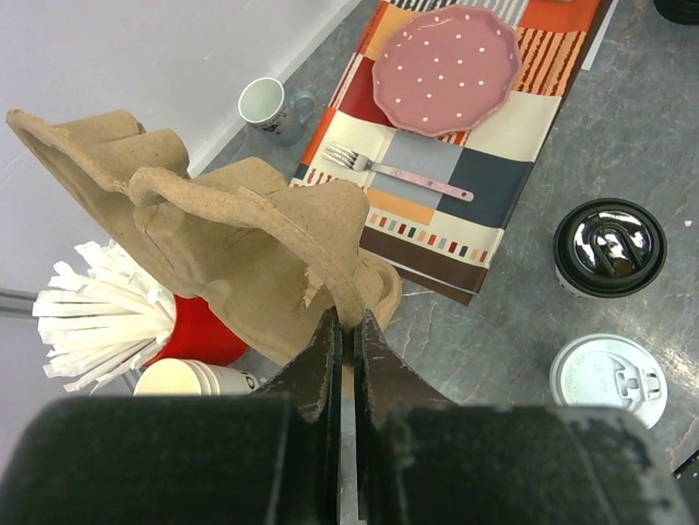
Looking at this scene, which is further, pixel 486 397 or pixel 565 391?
pixel 486 397

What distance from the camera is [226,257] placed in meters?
0.172

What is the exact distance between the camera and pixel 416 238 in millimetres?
551

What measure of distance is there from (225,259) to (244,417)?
5.77 inches

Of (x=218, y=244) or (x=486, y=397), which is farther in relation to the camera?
(x=486, y=397)

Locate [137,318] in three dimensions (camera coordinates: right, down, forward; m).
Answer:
(-0.242, 0.061, 0.471)

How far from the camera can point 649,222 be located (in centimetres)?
36.0

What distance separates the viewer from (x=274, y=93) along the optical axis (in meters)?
0.578

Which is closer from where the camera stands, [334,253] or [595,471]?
[595,471]

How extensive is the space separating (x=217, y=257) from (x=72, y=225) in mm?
602

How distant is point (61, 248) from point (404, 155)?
1.770 ft

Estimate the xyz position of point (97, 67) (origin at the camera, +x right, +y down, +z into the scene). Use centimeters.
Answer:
(-31.5, -24.0, 51.7)

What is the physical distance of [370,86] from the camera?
613 mm

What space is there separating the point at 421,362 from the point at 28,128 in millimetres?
440

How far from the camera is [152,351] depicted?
0.446 metres

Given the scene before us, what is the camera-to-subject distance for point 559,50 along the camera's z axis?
0.543 meters

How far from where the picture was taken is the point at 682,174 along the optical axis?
472 millimetres

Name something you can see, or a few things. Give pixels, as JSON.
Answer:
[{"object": "cardboard carrier", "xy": [235, 235]}]
